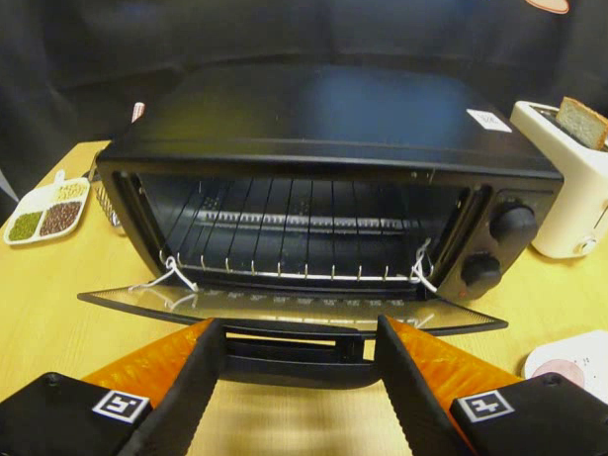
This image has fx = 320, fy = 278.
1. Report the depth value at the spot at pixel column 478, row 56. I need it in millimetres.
511 millimetres
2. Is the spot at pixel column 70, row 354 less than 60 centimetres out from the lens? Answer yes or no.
Yes
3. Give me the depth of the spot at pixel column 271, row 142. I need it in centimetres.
18.9 centimetres
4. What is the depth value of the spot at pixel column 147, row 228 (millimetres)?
237 millimetres
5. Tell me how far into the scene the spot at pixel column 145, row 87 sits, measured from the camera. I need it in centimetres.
52.5 centimetres
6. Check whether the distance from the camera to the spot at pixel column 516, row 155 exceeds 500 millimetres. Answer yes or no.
No
